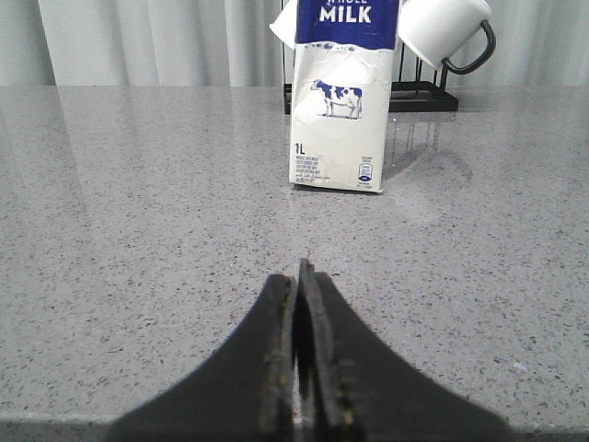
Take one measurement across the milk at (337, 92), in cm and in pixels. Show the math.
True size ≈ 7.0 cm
Opposite edges: (293, 89), (388, 96)
Size in the image = sqrt((388 - 293)^2 + (96 - 89)^2) = 95 px
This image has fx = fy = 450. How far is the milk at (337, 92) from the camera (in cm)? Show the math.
Distance from the camera = focal length * true size / size in the image = 450 * 7.0 / 95 = 33.2 cm
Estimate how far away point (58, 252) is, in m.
0.292
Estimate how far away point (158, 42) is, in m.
0.736
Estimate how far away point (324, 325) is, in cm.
8.9
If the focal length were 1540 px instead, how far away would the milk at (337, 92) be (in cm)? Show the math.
Distance from the camera = focal length * true size / size in the image = 1540 * 7.0 / 95 = 113.5 cm
